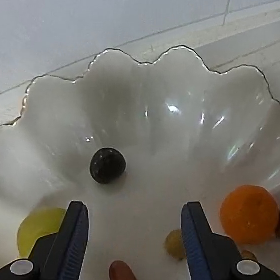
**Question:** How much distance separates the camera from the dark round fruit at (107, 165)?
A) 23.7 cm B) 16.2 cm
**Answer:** A

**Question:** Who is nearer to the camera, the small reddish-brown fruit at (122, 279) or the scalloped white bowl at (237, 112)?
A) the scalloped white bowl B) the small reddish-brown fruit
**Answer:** B

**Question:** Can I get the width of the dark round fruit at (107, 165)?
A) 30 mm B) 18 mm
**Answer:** A

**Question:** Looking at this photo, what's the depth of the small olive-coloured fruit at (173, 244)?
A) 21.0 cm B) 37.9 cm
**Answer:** A

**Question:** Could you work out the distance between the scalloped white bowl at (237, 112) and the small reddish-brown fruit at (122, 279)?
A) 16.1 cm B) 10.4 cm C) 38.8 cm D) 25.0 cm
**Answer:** A

